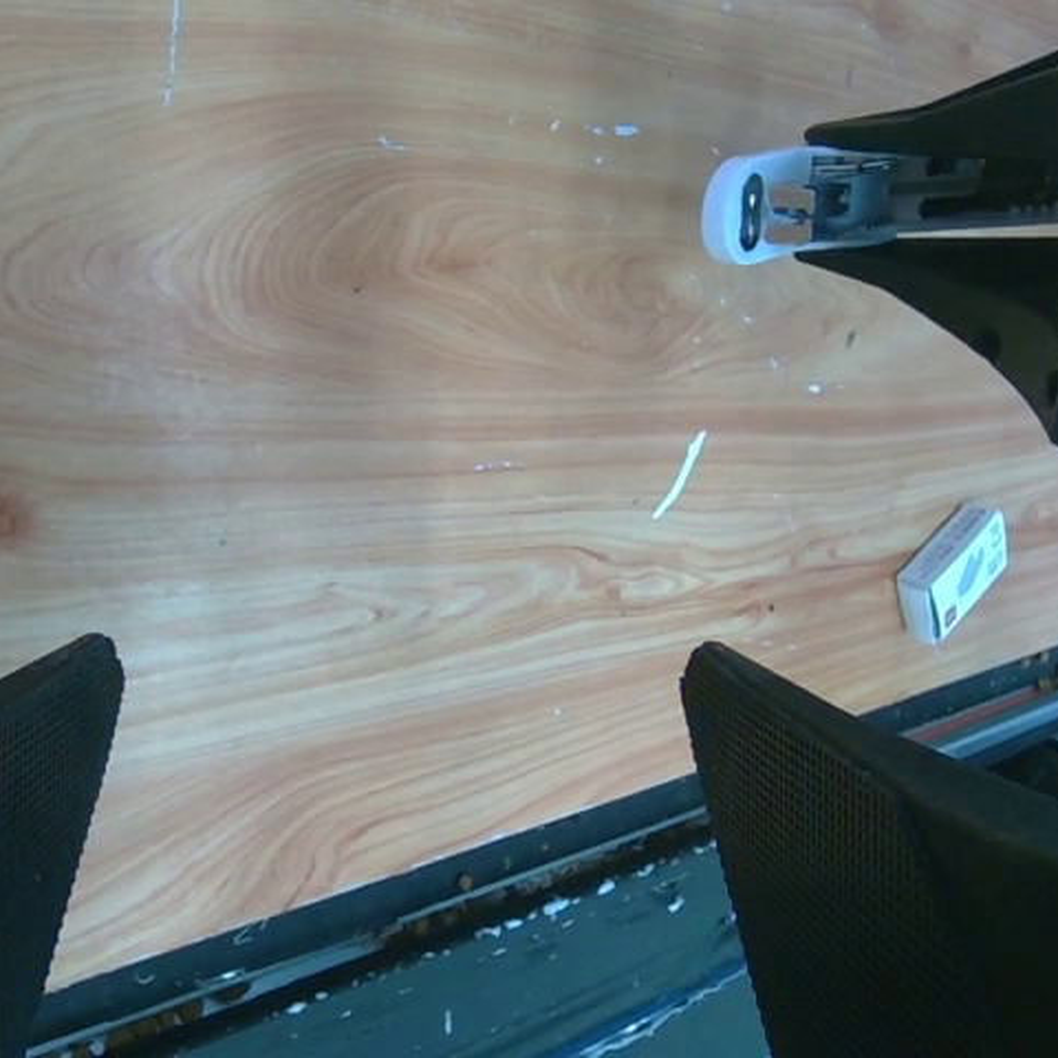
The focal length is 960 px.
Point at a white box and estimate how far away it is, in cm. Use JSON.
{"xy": [959, 563], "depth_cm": 38.8}
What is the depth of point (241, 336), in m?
0.218
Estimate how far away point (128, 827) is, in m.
0.227
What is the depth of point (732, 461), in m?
0.322
